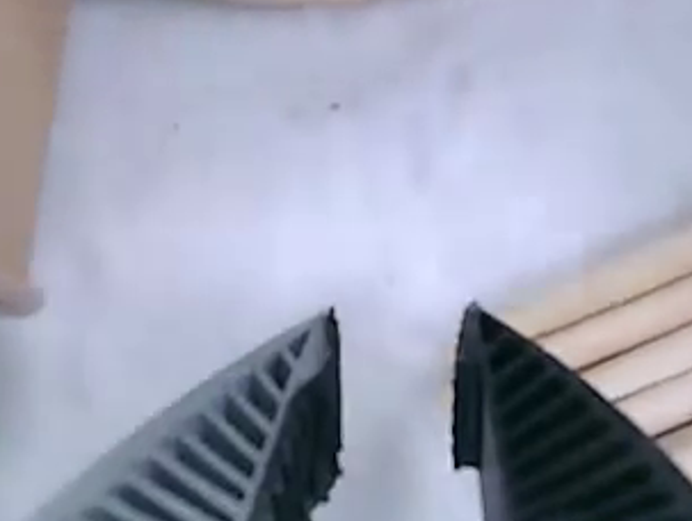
- Please tell me the depth of the surface at 259,215 as seen from the camera.
(A) 250 millimetres
(B) 140 millimetres
- B
- How far into the scene is the surface at 222,35, counting from the camera?
(A) 140 millimetres
(B) 87 millimetres
- A
- Say the depth of the surface at 364,508.
(A) 69 millimetres
(B) 277 millimetres
(C) 35 millimetres
(D) 139 millimetres
- D
- I want to know how far the surface at 446,55 is from the camera.
(A) 137 millimetres
(B) 251 millimetres
- A
- Depth reading at the surface at 231,270?
(A) 27 millimetres
(B) 47 millimetres
(C) 80 millimetres
(D) 138 millimetres
- D
- Need depth of the surface at 686,268 from the camera.
(A) 131 millimetres
(B) 274 millimetres
- A
